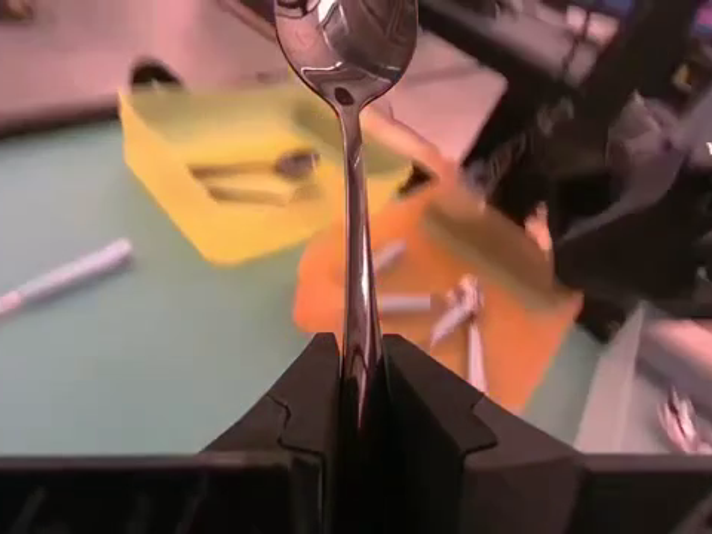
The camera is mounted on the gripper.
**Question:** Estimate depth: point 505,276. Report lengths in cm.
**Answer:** 54.6 centimetres

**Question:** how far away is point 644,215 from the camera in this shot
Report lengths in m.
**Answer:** 0.170 metres

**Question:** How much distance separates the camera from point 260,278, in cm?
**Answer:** 41.2 centimetres

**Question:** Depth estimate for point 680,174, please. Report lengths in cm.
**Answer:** 17.7 centimetres

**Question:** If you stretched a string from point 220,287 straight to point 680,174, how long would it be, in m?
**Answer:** 0.312 metres

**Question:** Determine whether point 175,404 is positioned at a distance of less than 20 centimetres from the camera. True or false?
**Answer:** false

